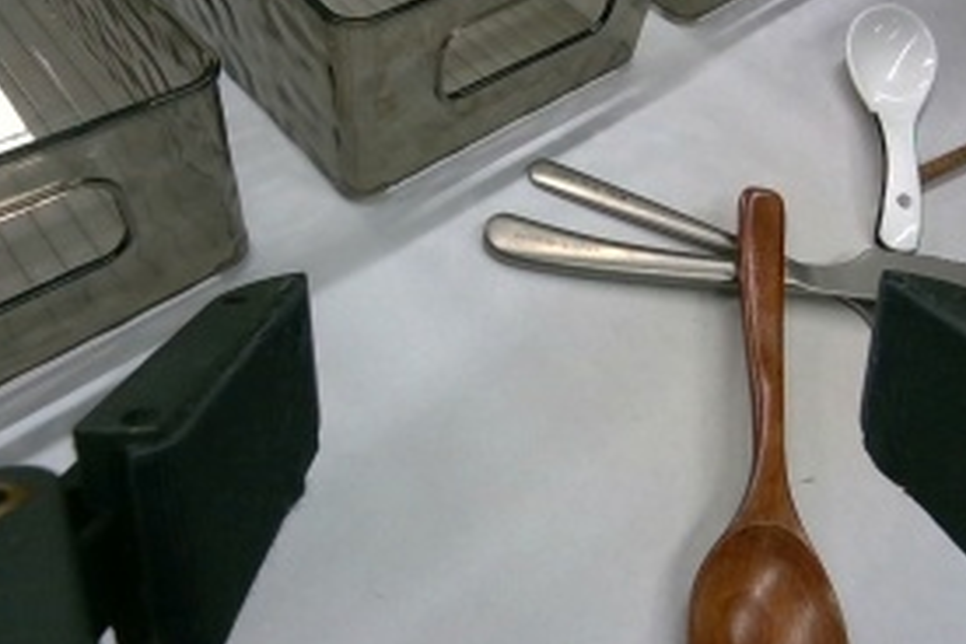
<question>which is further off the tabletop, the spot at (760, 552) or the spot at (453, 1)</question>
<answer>spot at (453, 1)</answer>
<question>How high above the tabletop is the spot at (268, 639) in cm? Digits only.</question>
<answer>0.0</answer>
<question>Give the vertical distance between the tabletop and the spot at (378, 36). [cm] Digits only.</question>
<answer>7.0</answer>
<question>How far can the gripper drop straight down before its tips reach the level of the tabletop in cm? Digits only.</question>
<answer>11.7</answer>
